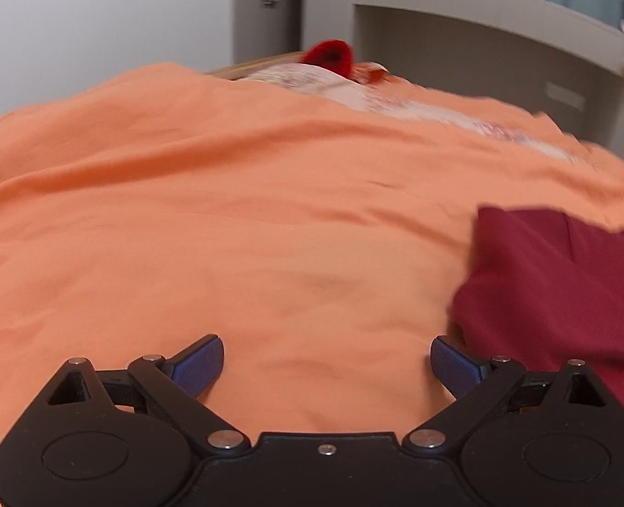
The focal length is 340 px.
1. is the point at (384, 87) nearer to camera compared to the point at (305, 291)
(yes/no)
No
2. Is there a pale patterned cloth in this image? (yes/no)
Yes
